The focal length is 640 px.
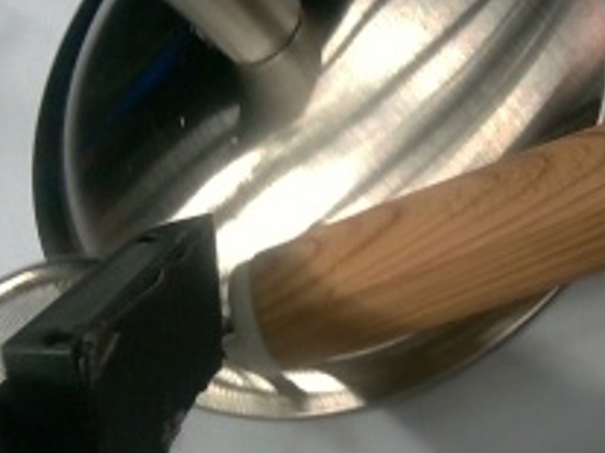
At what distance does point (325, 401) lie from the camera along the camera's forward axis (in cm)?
11.9

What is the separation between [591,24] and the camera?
0.112 metres

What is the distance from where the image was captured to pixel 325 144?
13.2 centimetres

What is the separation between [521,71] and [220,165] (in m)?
0.067

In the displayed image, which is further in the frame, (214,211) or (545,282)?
(214,211)

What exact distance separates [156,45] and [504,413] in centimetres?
11.8

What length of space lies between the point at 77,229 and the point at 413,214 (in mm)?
92

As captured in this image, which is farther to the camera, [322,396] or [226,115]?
[226,115]

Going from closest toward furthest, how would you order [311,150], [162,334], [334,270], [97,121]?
1. [162,334]
2. [334,270]
3. [311,150]
4. [97,121]

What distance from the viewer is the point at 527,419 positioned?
10.3 cm

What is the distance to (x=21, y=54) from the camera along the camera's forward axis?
191 mm

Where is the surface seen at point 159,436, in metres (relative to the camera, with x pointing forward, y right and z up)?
(0.079, -0.017, -0.025)

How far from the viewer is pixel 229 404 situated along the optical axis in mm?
127

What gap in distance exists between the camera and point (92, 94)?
0.168m

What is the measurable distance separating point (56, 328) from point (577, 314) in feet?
0.262

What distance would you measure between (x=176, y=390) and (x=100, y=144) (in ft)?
0.308

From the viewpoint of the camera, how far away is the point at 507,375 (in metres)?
0.106

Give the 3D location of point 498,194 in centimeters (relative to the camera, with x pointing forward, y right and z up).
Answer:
(9.4, 3.0, 0.5)

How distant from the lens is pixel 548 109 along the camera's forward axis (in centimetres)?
11.2

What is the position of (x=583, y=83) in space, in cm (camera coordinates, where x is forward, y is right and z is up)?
(11.0, 5.1, 2.6)

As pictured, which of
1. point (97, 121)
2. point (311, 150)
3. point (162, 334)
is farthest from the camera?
point (97, 121)

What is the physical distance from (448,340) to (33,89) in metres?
0.135
